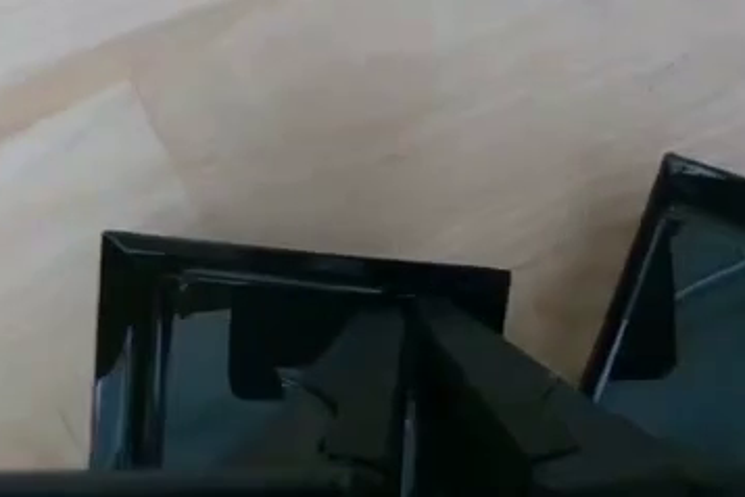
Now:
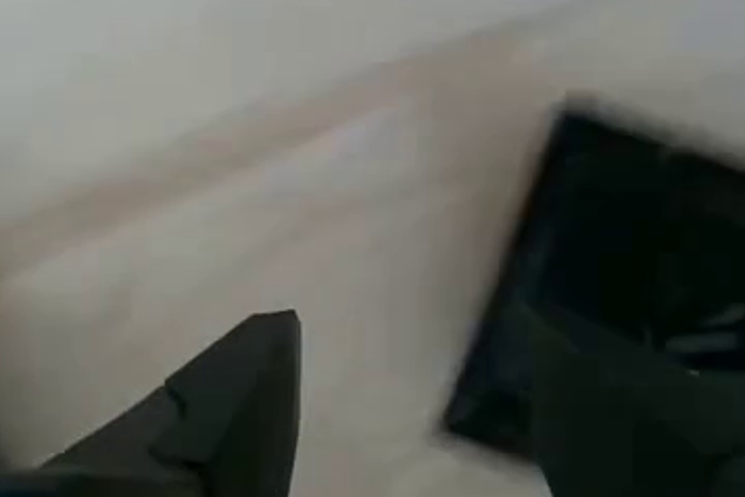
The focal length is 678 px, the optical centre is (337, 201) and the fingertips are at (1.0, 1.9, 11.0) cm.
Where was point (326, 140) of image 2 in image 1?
[32, 137]
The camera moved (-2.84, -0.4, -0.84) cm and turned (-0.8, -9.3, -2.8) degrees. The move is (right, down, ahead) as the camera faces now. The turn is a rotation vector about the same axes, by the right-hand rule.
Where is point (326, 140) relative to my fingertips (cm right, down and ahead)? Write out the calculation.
Match in image 1: (32, 137)
Lens distortion: small
Without the rotation = (32, 137) rotated by (0.8, 9.3, 2.8) degrees = (159, 120)
Disparity in x = 159 - 326 = -167 px
Pixels from centre = 159 - 337 = -178 px
Depth = (focal length × move right - pixels from centre × move ahead) / disparity = (678 × (-2.84) - (-178) × (-0.84)) / (-167) = (-1925.52 - 149.52) / (-167) = -2075.04 / (-167) = 12.4 cm
Right of the camera = (x - centre x) × depth / focal length = (326 - 337) × 12.4 / 678 = -0.2 cm
Down from the camera = (y - centre y) × depth / focal length = (140 - 201) × 12.4 / 678 = -1.1 cm
From the fingertips = (right, down, depth) - fingertips = (-0.2, -1.1, 12.4) - (1.0, 1.9, 11.0) = (-1.2, -3.0, 1.4) cm
Between the fingers? no
